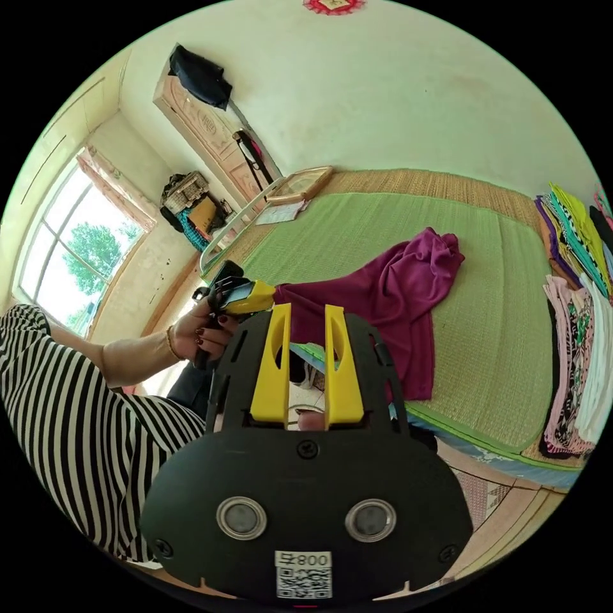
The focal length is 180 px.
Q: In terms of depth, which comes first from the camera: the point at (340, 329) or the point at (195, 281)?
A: point at (340, 329)
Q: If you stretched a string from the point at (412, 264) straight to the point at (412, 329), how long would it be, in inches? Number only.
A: 6.0
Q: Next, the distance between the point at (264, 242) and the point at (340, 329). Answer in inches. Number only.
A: 28.6
